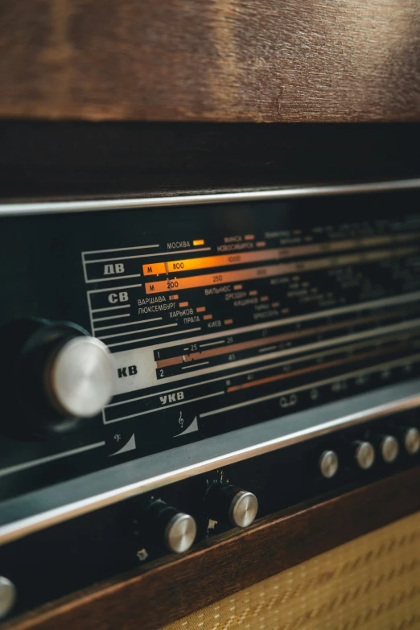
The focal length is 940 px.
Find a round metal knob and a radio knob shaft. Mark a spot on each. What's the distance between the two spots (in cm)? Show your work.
Round metal knob: at (80, 377), depth ≈ 29.6 cm
Radio knob shaft: at (170, 527), depth ≈ 32.8 cm
Offset across the image ≈ 6.1 cm
Depth offset = 32.8 − 29.6 = 3.2 cm
Straight-line distance = √(offset across the image² + depth offset²) = √(6.1² + 3.2²) = 6.9 cm
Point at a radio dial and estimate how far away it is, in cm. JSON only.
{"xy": [231, 504], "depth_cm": 34.7}
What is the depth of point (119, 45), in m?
0.292
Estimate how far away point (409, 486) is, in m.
0.426
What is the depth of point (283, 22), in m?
0.327
